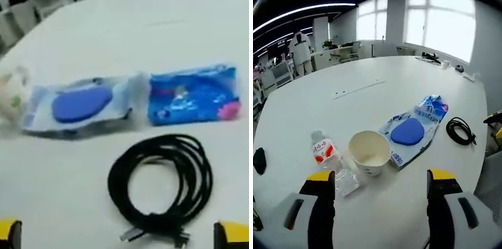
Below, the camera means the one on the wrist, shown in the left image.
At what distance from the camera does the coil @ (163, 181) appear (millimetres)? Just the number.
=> 223
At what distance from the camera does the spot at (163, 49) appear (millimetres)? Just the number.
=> 407
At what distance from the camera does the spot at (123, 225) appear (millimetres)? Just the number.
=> 201
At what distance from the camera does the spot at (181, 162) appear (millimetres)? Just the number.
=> 219
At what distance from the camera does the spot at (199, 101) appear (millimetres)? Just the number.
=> 275
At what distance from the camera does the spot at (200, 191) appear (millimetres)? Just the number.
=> 186
